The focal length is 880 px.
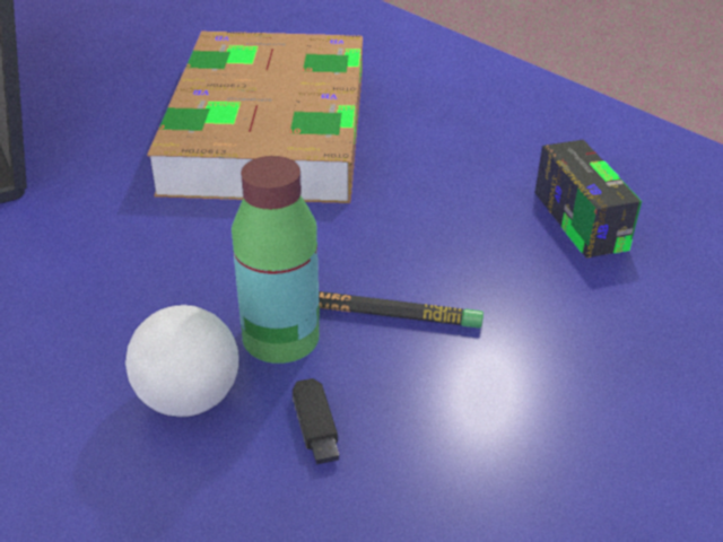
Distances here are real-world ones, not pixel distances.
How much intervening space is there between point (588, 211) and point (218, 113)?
0.27 m

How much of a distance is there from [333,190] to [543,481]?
265 mm

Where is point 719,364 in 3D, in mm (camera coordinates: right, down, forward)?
(202, 53, 498)

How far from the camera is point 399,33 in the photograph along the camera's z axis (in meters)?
0.84

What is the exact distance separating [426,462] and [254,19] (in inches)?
22.02

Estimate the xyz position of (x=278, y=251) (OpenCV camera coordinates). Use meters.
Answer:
(-0.042, -0.010, 0.446)

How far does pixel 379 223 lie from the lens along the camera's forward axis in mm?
600

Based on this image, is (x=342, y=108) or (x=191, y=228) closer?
(x=191, y=228)

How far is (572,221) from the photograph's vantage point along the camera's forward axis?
581mm

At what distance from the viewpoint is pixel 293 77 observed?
2.271ft

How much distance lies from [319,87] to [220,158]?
119 millimetres

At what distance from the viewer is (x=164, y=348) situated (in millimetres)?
428

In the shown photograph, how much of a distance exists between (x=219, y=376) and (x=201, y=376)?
0.41 inches

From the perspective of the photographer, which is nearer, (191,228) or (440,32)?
(191,228)

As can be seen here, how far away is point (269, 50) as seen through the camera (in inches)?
28.73

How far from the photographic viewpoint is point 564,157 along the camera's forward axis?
1.942 feet

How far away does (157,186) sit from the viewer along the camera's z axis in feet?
2.03

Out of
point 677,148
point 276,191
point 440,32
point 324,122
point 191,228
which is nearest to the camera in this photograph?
point 276,191

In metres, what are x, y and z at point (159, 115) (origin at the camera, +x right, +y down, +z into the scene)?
(-0.163, -0.125, 0.712)

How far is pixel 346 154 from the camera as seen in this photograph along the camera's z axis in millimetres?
604

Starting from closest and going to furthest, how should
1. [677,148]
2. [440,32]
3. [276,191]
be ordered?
[276,191] → [677,148] → [440,32]

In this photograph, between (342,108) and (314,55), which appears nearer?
(342,108)

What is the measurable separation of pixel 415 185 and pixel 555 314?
6.25 inches
